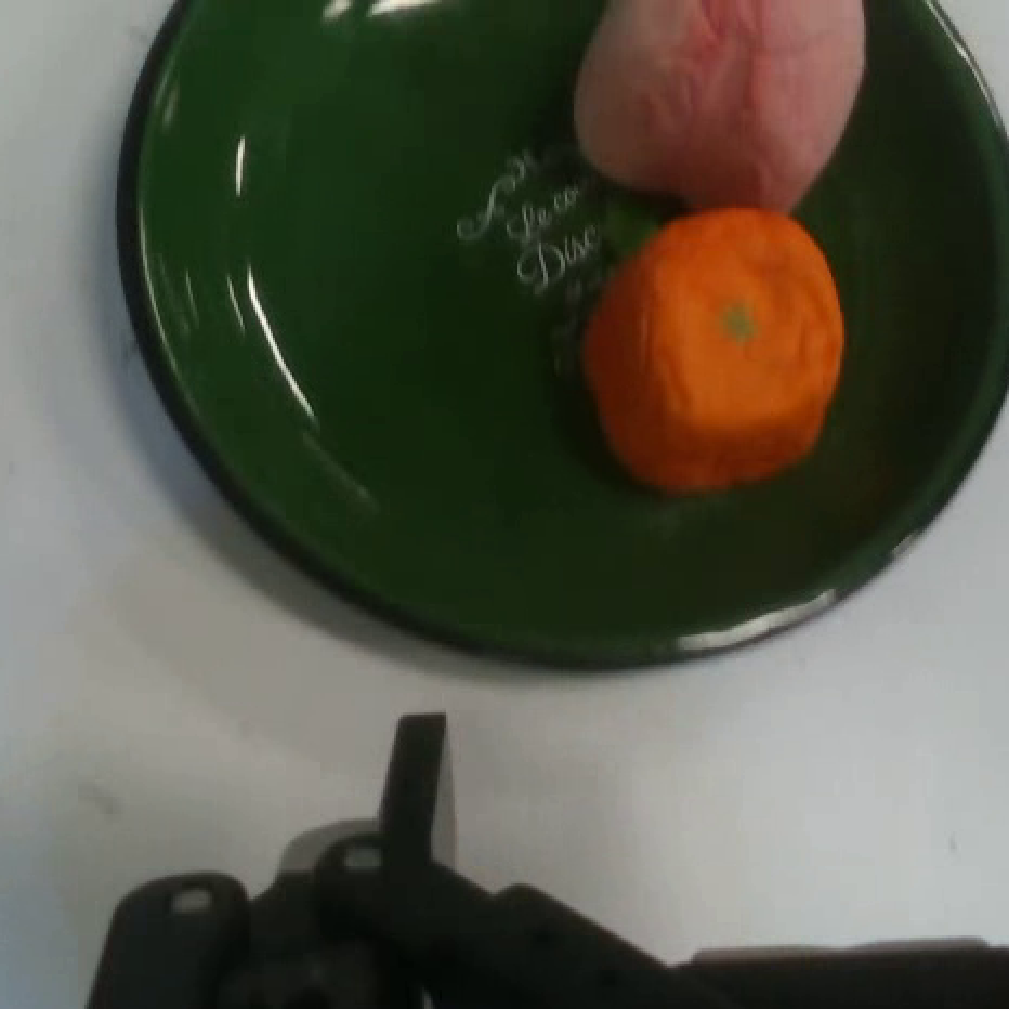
Input: Using depth, how far is the orange fruit at (x=717, y=349) from the green plate at (x=367, y=260) (cm)?
Output: 9.9
Input: Please work out how wide the orange fruit at (x=717, y=349) is. [cm]
Output: 6.3
Input: Depth reading at the pink peach at (x=722, y=85) (cm)?
Output: 30.6
